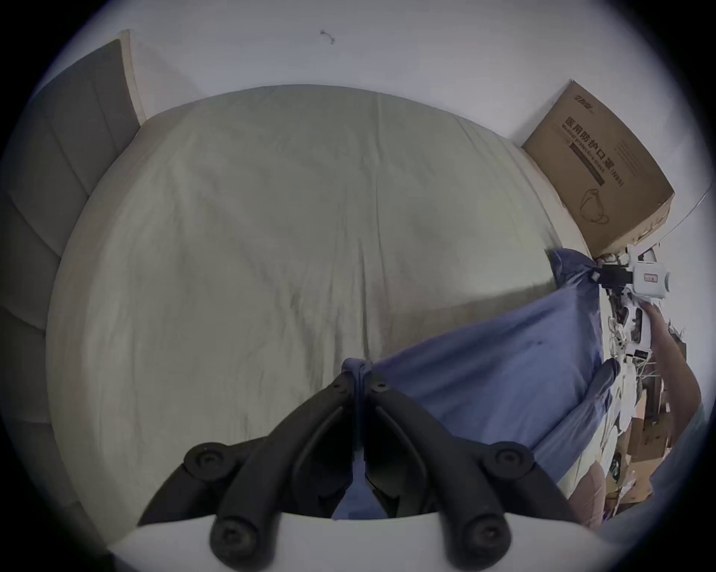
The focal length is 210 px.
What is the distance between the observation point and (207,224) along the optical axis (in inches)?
7.51

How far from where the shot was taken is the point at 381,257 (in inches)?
8.58

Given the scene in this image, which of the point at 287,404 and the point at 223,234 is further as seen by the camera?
the point at 223,234

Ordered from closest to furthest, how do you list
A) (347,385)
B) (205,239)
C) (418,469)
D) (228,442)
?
1. (418,469)
2. (347,385)
3. (228,442)
4. (205,239)

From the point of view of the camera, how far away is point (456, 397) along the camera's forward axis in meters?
0.18

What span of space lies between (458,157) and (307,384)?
480 mm

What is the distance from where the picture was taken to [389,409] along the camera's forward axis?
0.07 m

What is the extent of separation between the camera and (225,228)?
0.19 metres

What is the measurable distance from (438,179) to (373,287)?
234 mm

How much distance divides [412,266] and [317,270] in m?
0.10

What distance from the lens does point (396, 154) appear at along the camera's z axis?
12.00 inches

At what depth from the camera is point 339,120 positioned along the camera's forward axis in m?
0.33

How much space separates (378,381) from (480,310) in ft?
0.61

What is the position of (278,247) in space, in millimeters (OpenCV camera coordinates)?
(-79, -40, 198)

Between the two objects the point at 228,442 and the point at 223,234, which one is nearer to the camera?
the point at 228,442

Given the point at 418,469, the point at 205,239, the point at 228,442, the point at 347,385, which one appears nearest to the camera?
the point at 418,469

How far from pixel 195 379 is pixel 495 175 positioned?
2.017ft

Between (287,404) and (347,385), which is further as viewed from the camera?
(287,404)

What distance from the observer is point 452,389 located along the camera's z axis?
18.2 centimetres

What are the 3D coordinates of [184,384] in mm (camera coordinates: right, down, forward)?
(-152, 85, 131)

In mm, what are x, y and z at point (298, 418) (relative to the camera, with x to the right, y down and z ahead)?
(-22, 49, 67)

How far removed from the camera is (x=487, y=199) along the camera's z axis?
0.32 m

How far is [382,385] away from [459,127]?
0.71 metres
